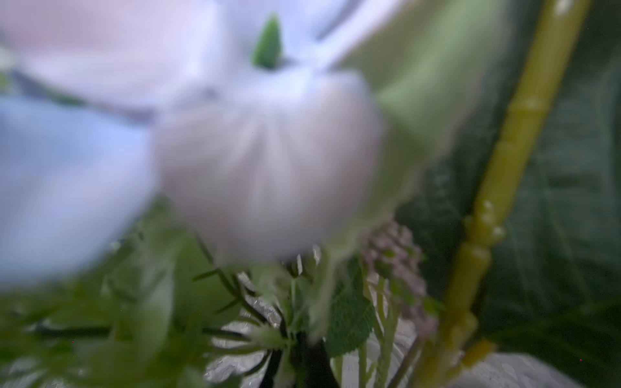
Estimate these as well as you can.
> Which is the far one, the point at (503, 365) or the point at (531, 53)?
[a] the point at (503, 365) [b] the point at (531, 53)
[a] the point at (503, 365)
> What depth does the camera see the point at (473, 374) at?
[a] 44.0 cm [b] 9.7 cm [c] 16.0 cm [d] 26.5 cm
[d] 26.5 cm
> The point at (473, 374) is how far from the point at (503, 365)?
[a] 11.1 cm [b] 4.0 cm [c] 18.5 cm [d] 6.6 cm
[b] 4.0 cm
> Is the point at (276, 342) more than 3.7 cm from where the picture was taken?
[a] Yes [b] No
[a] Yes
